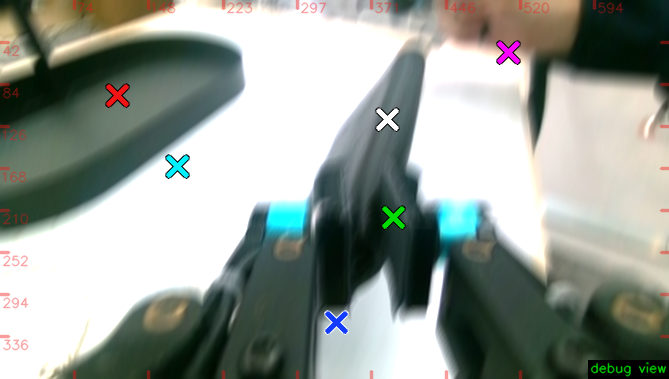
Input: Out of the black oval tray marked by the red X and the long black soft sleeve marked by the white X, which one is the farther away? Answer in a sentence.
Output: The farther one is the black oval tray.
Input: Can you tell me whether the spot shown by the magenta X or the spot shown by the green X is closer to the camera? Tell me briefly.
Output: The spot shown by the green X, I think.
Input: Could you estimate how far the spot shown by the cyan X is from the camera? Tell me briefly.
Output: Looks like 26.0 cm.
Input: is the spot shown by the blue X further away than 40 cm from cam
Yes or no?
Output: No.
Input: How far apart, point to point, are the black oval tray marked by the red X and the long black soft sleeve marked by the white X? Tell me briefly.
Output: 29.7 cm or so.
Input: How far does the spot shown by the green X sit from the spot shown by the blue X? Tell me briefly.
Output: 10.3 cm or so.
